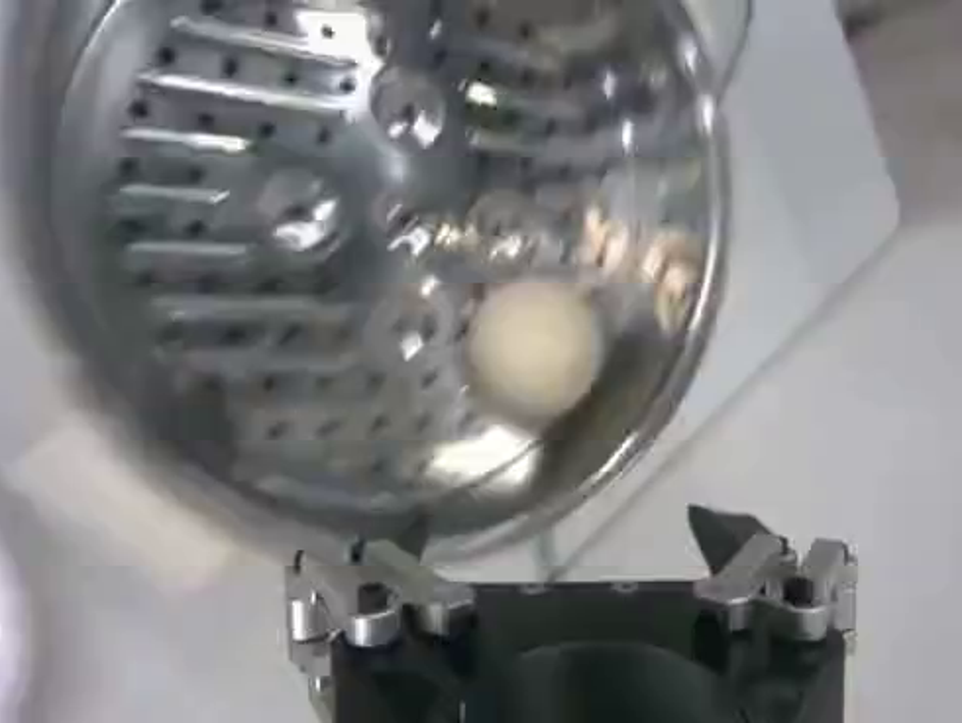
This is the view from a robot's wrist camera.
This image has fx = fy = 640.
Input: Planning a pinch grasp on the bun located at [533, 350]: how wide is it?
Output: I'd say 7.0 cm.
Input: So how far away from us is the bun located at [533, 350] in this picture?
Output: Approximately 31.9 cm.
